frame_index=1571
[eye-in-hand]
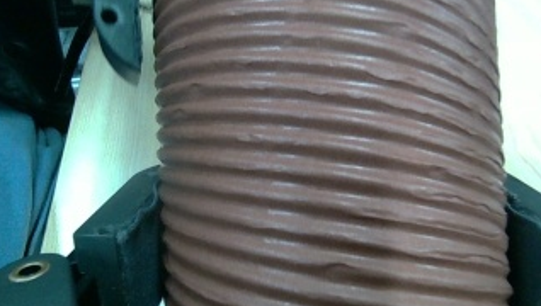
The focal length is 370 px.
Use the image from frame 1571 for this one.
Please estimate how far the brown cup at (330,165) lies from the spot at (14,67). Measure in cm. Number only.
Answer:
32.2
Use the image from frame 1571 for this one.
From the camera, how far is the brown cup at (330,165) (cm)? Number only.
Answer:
5.6
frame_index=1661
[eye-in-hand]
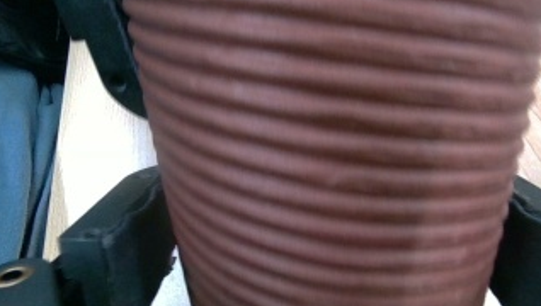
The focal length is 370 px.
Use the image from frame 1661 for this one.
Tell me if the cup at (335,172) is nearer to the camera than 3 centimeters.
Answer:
Nope.
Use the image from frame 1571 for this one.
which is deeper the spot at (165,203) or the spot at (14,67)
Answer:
spot at (14,67)
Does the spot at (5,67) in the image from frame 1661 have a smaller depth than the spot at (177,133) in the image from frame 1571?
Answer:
Nope.
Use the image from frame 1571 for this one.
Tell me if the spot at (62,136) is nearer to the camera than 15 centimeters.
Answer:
Nope.
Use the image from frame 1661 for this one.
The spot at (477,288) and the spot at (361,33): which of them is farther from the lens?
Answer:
spot at (477,288)
